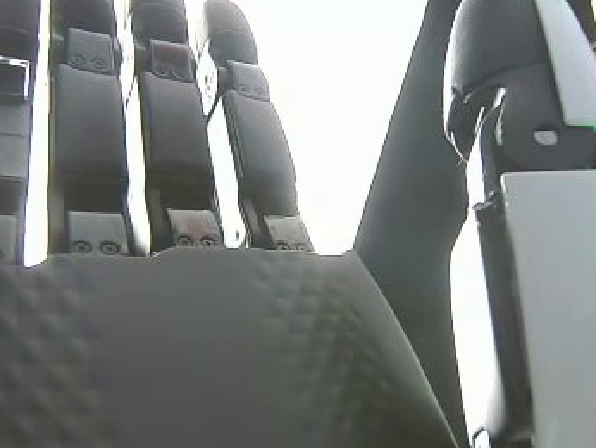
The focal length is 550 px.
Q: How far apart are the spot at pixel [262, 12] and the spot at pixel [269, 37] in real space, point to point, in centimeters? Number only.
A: 2.5
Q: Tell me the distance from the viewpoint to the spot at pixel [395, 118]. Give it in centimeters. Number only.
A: 68.1
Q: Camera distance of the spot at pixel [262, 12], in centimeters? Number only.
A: 54.8
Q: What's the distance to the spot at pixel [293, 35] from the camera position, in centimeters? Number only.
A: 57.4
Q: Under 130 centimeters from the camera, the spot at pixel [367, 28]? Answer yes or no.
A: Yes
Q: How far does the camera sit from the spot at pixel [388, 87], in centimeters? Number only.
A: 65.5
